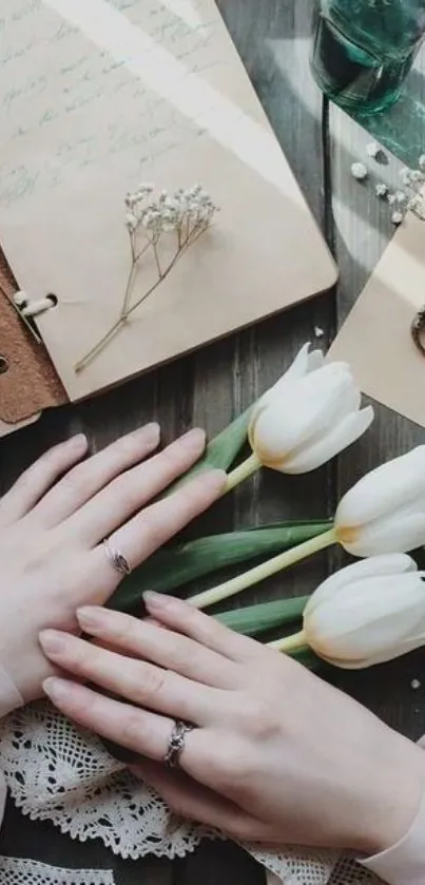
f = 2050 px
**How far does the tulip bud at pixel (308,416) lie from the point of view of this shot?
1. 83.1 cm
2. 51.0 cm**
1. 83.1 cm

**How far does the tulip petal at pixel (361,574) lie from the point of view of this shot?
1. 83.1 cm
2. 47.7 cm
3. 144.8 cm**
1. 83.1 cm

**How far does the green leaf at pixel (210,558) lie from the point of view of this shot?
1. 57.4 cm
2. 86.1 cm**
2. 86.1 cm

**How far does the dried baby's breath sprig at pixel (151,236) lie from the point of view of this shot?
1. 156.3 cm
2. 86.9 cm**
2. 86.9 cm

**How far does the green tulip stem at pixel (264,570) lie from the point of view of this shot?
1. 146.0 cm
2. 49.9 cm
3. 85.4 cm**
3. 85.4 cm

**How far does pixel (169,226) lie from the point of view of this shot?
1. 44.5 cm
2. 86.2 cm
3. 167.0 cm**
2. 86.2 cm

